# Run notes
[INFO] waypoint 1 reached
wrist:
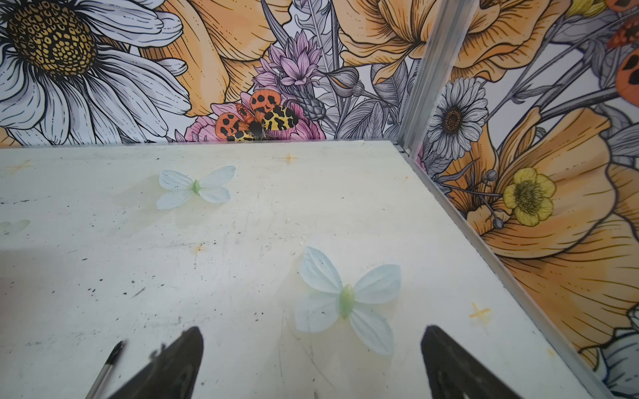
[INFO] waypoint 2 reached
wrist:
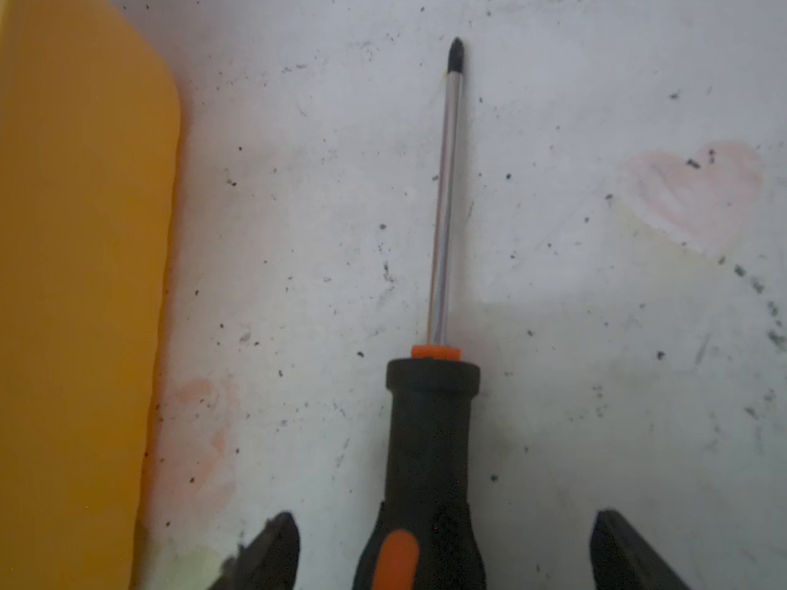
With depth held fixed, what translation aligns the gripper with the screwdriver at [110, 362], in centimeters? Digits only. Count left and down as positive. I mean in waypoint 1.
+14.8, +8.0

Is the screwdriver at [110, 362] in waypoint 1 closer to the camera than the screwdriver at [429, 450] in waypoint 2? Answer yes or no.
no

